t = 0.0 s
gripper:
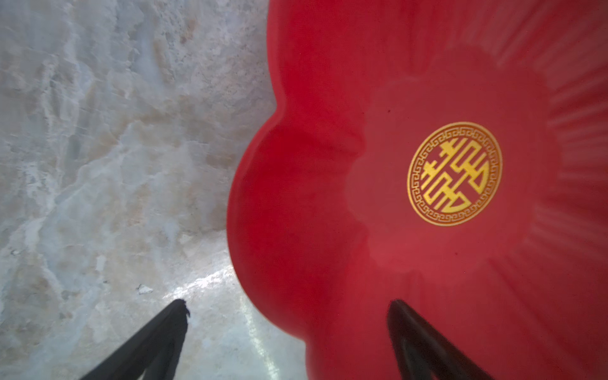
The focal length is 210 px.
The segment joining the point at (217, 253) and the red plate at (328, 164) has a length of 8.7 centimetres.
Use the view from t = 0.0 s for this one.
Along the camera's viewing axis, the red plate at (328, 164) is 12.1 centimetres out.
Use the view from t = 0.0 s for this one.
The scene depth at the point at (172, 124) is 11.9 centimetres.
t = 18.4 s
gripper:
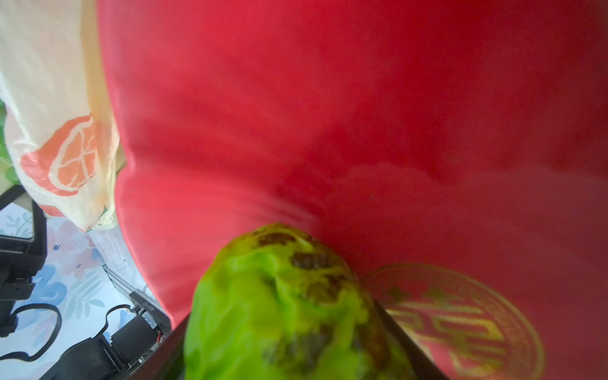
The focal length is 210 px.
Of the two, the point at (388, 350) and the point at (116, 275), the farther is the point at (116, 275).
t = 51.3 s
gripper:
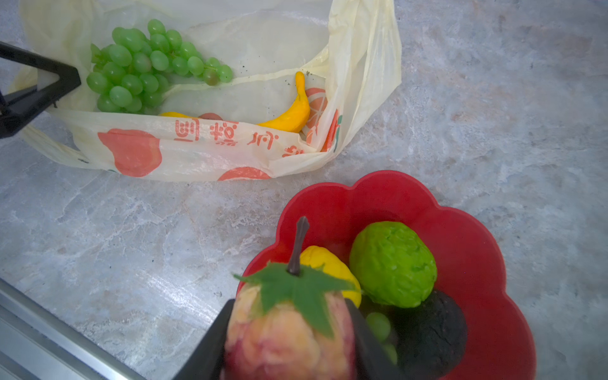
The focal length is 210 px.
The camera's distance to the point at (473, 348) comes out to 20.2 centimetres.
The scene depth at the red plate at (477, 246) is 20.5 centimetres.
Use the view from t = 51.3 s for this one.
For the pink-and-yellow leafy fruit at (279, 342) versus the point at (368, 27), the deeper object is the point at (368, 27).
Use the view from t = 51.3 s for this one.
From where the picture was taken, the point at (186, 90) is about 28.2 centimetres away.
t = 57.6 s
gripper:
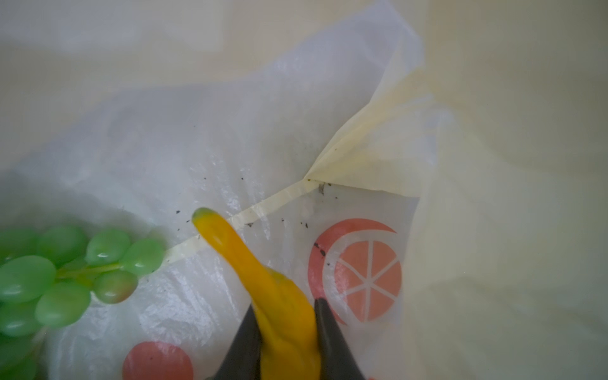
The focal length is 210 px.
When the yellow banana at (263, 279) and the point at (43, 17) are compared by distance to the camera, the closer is the yellow banana at (263, 279).
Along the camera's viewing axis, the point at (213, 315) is 13.5 centimetres out.
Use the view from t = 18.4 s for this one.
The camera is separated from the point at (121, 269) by 43.8 centimetres.
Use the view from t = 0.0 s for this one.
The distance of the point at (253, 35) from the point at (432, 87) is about 10.2 centimetres.
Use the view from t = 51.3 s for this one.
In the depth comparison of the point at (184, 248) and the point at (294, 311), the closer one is the point at (294, 311).
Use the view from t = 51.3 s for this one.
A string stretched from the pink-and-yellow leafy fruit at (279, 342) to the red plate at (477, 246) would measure 23.4 centimetres.
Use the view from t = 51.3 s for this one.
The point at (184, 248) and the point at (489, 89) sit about 44.4 centimetres from each other.
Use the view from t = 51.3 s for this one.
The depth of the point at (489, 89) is 29.6 centimetres.
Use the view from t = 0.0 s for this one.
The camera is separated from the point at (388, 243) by 14.0 centimetres.
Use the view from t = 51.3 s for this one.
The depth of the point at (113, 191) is 25.1 centimetres.
